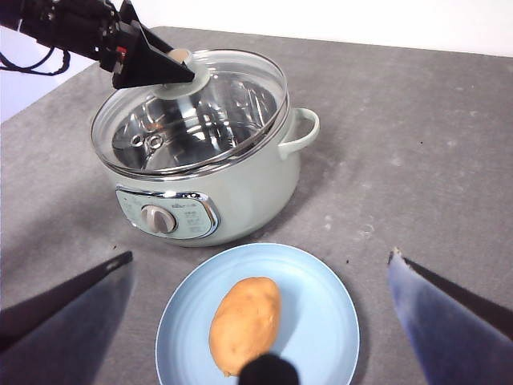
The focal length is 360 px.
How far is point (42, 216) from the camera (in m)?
0.543
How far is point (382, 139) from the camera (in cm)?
55.5
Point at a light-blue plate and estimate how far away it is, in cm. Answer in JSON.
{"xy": [317, 340], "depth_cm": 36.0}
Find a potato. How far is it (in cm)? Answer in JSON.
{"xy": [244, 325], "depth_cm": 32.5}
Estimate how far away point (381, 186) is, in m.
0.491
